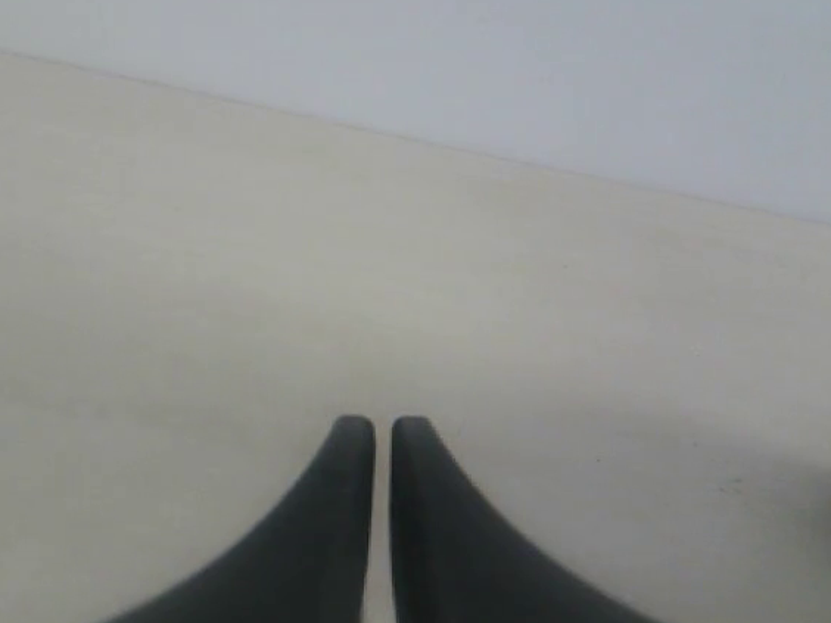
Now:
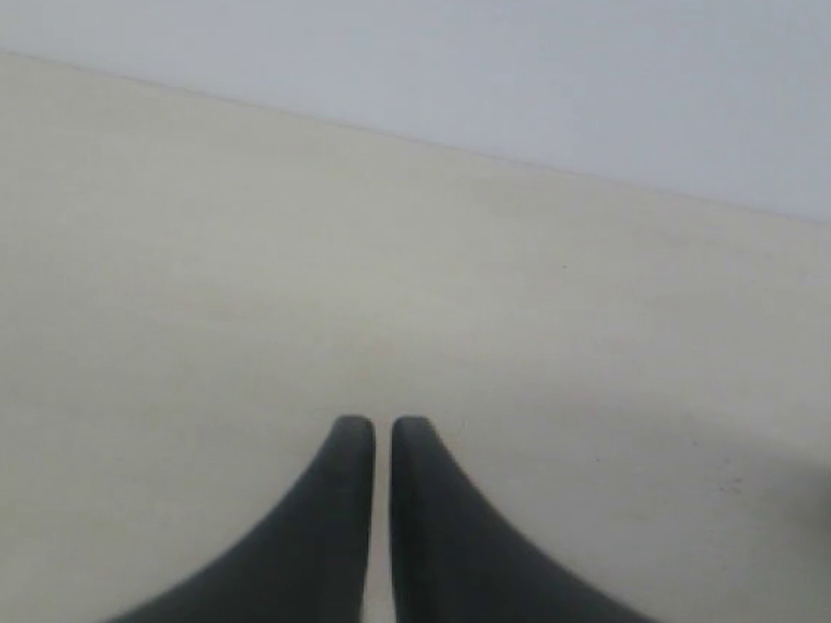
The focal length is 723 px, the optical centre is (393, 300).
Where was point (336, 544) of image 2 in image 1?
on the gripper
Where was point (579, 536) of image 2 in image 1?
[580, 537]
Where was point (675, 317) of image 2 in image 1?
[676, 319]
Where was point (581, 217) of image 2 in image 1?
[582, 219]
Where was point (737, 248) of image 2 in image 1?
[738, 250]
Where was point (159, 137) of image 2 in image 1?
[161, 138]
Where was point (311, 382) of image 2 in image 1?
[311, 382]
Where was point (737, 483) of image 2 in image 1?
[738, 485]
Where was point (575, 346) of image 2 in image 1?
[576, 348]
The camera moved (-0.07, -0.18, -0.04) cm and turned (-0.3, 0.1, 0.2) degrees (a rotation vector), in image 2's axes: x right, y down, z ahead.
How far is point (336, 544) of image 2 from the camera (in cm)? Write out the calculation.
Match in image 1: it moves with the camera, so can't triangulate
Depth by eye: about 7.6 cm
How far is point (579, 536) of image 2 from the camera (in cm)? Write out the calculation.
Match in image 1: (580, 537)
Lens distortion: small
With the camera's turn undone = (580, 537) rotated by (0.3, -0.1, -0.2) degrees = (579, 532)
Shift in y = 532 - 536 = -4 px, too small to triangulate
Depth by eye: about 34.8 cm
